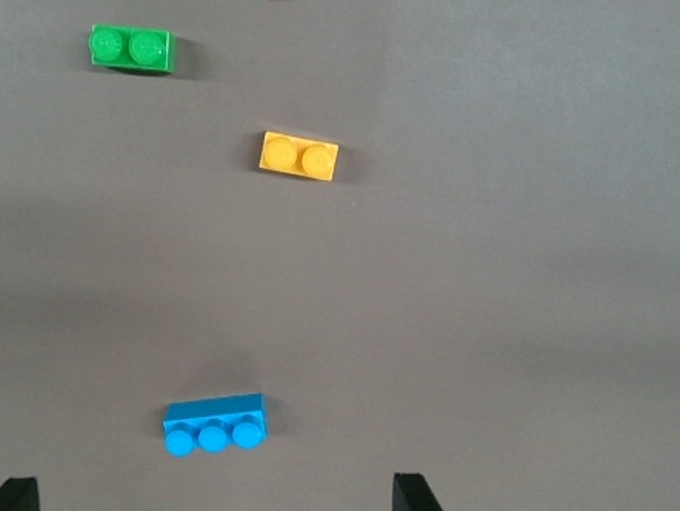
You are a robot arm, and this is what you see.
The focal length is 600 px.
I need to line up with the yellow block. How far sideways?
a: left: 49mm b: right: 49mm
b
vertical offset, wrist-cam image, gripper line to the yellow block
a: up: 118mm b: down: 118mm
a
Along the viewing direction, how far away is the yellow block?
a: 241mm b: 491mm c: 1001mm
b
